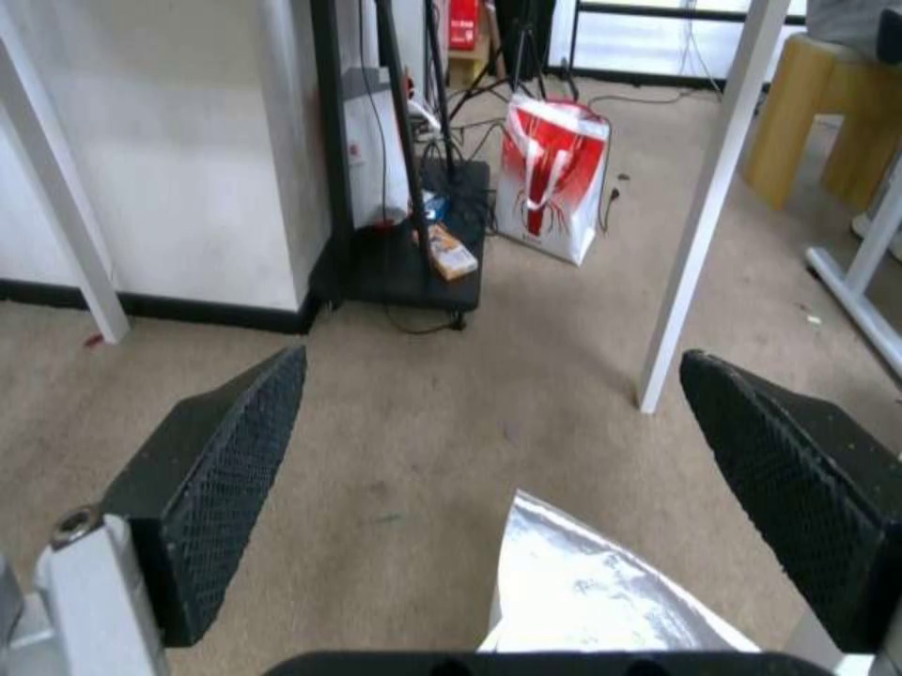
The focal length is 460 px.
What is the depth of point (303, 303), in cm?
108.8
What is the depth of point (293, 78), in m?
0.945
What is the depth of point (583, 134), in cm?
120.8
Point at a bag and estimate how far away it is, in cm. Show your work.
Pixel: (555, 142)
Edges: (500, 174), (602, 185)
Apparent size = √((602 - 500)² + (185 - 174)²) = 103 px
Real size ≈ 29.2 cm
Distance from the camera = focal length × real size / apparent size = 460 × 29.2 / 103 = 130.4 cm
